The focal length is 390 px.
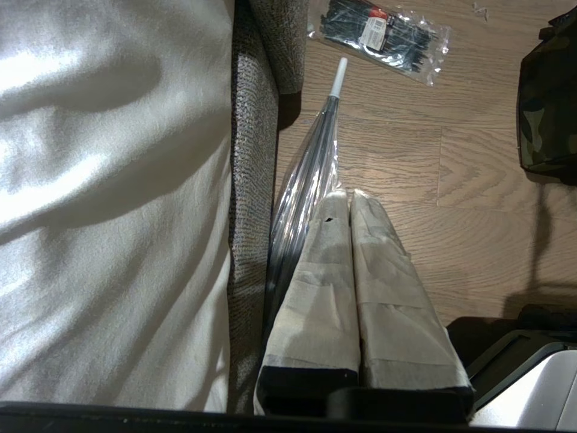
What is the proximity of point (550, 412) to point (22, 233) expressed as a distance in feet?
1.457

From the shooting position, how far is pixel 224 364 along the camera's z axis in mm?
281

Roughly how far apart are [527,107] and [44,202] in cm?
68.8

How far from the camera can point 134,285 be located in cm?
15.9

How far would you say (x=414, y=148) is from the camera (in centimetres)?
63.9

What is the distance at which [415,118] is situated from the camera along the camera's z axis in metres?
0.640

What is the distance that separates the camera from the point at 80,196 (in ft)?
0.409

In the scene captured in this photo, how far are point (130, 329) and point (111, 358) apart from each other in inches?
0.56

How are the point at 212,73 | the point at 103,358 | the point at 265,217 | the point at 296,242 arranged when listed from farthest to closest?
the point at 296,242, the point at 265,217, the point at 212,73, the point at 103,358

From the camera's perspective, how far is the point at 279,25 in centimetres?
33.7

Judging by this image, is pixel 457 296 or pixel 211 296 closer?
pixel 211 296

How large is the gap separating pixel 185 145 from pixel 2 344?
0.123 metres

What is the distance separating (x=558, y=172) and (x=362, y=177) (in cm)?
31.0

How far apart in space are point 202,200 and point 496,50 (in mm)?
626

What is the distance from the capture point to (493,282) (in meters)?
0.620

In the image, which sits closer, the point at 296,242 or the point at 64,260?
the point at 64,260

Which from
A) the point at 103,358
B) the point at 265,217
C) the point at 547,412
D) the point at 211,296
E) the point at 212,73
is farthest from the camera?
the point at 265,217

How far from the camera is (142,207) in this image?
166 mm

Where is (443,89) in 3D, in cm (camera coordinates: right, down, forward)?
(26.1, -21.2, 63.7)

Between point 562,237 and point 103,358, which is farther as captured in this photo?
point 562,237

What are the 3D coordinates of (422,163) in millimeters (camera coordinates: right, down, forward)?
(225, -89, 637)

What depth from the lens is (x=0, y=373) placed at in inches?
4.12

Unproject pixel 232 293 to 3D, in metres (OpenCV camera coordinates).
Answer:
(-0.046, 0.064, 0.326)
